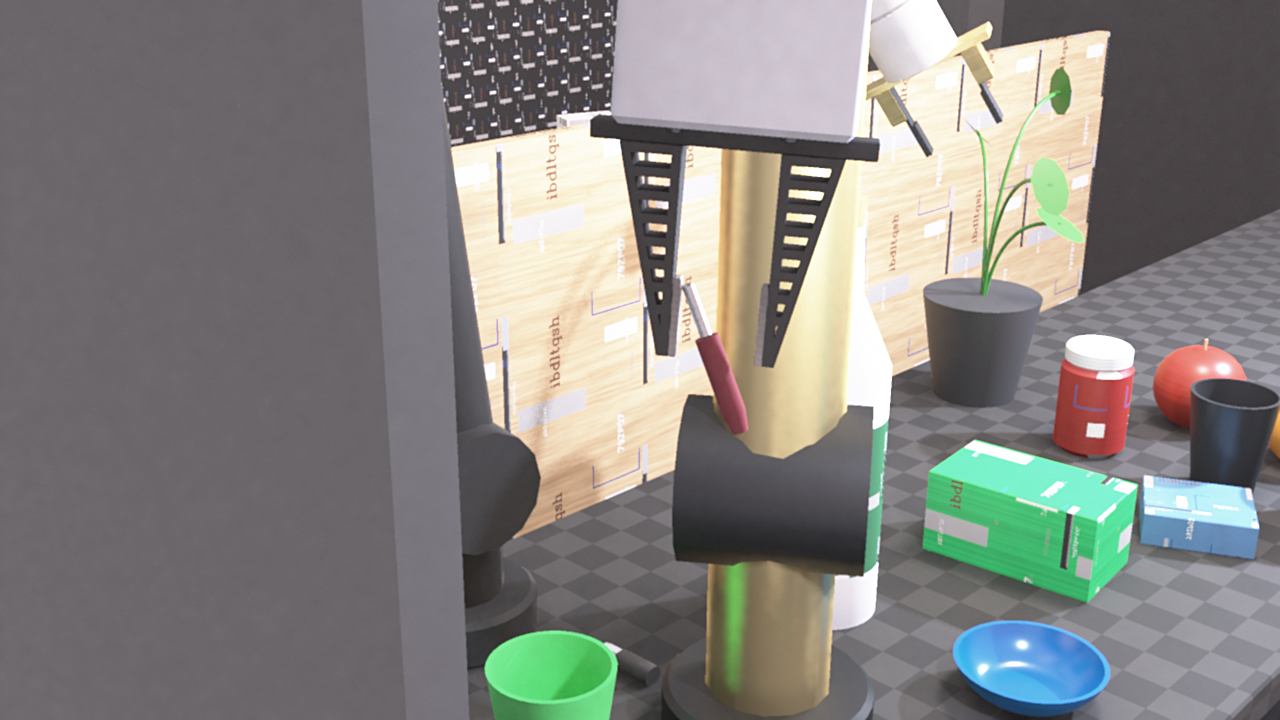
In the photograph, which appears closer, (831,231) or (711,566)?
(831,231)

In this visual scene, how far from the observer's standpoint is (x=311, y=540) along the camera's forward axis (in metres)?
0.373

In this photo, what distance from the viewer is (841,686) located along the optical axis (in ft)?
2.835

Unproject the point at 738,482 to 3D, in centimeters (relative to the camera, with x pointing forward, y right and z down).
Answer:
(77.8, 5.4, 6.7)

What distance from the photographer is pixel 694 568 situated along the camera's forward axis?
1076 millimetres

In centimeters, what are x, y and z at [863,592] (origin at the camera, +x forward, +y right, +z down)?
(99.2, 15.7, 16.3)

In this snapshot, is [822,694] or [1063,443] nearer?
[822,694]

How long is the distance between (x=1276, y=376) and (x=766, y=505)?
91.1 centimetres

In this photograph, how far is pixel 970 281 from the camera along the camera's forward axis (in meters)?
1.425

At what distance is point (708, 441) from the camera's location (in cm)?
78.7

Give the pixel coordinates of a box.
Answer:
(1198, 517)

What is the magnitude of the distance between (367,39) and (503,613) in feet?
2.248

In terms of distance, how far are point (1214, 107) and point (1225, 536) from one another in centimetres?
394.5

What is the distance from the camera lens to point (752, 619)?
81.5 centimetres

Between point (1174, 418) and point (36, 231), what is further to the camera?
point (1174, 418)

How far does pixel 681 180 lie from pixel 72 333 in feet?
0.659

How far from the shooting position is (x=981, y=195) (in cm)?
210.9

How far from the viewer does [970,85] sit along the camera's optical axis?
201.3 centimetres
